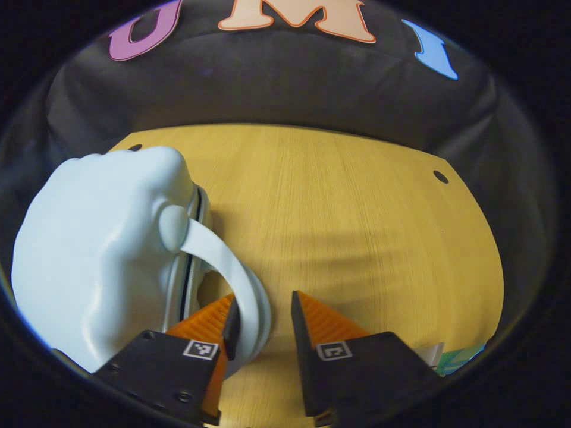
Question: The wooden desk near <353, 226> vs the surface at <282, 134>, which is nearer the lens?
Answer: The wooden desk near <353, 226>, I think.

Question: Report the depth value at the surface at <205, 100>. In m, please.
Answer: The camera is 0.337 metres from the surface at <205, 100>.

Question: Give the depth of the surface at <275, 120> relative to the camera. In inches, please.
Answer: I'd estimate 15.5 inches.

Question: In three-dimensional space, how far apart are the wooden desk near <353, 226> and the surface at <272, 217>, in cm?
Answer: That's roughly 10.4 centimetres.

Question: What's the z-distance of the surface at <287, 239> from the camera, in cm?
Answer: The surface at <287, 239> sits about 21.0 centimetres away.

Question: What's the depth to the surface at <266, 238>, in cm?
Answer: The camera is 20.8 centimetres from the surface at <266, 238>.

